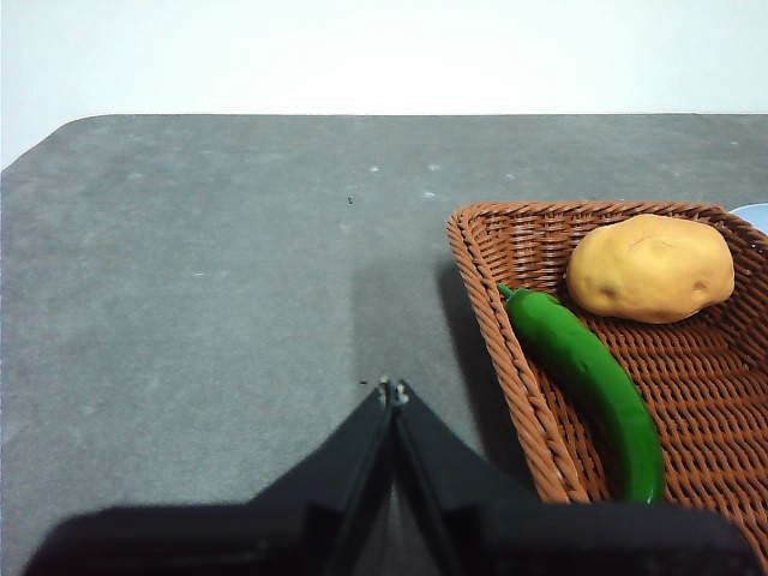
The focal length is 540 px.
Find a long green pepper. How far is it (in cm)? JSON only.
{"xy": [587, 378], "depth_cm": 25.7}
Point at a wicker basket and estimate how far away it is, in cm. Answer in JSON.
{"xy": [479, 258], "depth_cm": 29.6}
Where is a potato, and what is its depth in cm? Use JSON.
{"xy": [651, 268], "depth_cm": 30.0}
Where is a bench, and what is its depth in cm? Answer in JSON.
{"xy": [216, 275], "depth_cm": 39.2}
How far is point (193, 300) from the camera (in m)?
0.364
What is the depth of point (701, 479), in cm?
24.0
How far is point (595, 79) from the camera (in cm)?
76.4
